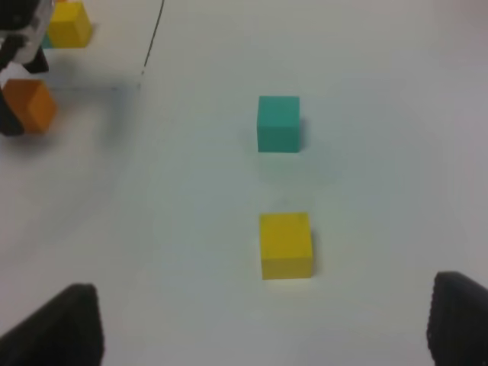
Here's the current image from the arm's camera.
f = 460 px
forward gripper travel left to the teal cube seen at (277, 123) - 32 cm
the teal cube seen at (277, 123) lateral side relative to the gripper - right
